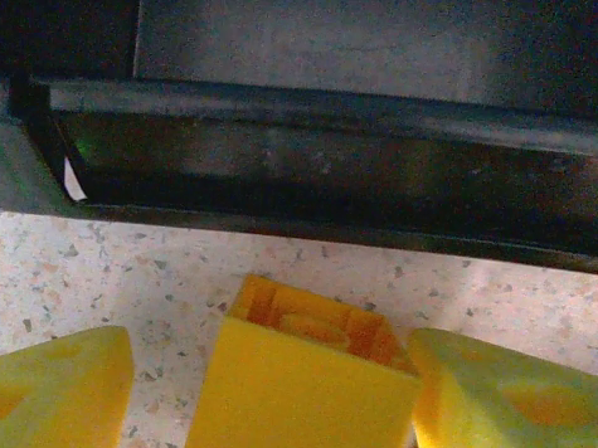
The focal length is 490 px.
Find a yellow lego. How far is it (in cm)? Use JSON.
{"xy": [309, 393], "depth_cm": 7.3}
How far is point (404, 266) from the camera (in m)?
0.103
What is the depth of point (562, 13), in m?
0.096
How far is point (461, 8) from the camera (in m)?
0.098
